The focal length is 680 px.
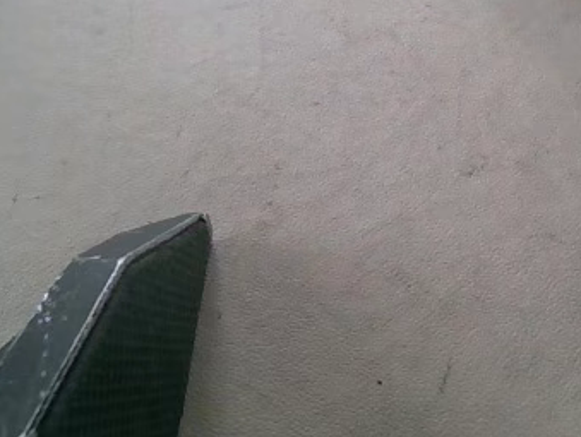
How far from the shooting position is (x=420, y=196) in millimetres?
109

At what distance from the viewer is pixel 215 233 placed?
109 millimetres

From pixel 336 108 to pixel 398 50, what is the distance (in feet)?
0.06

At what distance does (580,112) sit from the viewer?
117mm

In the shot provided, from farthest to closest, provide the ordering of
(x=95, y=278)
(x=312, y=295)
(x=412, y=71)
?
(x=412, y=71), (x=312, y=295), (x=95, y=278)

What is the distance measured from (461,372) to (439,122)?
0.150ft

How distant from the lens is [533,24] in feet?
0.42

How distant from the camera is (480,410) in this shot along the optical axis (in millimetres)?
90

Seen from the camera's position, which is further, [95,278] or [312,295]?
[312,295]

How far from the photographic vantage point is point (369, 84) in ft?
0.41

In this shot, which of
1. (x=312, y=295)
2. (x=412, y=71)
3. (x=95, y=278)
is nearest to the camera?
(x=95, y=278)

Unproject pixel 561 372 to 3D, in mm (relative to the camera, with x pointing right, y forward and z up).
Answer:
(38, 92, -22)

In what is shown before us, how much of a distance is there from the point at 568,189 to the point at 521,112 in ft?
0.06

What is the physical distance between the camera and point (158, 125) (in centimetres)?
12.1

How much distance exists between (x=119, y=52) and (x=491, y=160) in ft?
0.24

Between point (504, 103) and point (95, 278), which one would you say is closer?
point (95, 278)

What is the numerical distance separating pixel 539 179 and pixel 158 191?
0.06 meters

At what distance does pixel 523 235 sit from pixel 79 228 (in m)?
0.07

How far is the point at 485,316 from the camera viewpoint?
9.7 centimetres

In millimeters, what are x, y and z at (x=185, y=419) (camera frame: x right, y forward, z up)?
(-14, 93, -27)

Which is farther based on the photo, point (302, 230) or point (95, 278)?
point (302, 230)

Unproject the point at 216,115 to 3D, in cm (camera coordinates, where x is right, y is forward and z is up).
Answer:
(-1.3, 12.2, 1.8)

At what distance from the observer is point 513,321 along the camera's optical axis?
97 millimetres
